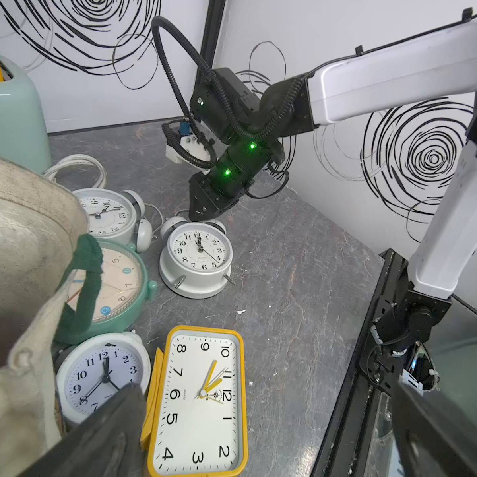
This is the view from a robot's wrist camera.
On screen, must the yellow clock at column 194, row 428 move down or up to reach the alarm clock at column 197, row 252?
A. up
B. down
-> A
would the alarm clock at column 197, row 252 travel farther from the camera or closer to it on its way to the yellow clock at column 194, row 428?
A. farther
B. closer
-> B
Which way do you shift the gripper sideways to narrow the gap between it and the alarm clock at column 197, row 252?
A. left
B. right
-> A
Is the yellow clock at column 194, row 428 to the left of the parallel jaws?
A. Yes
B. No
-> A
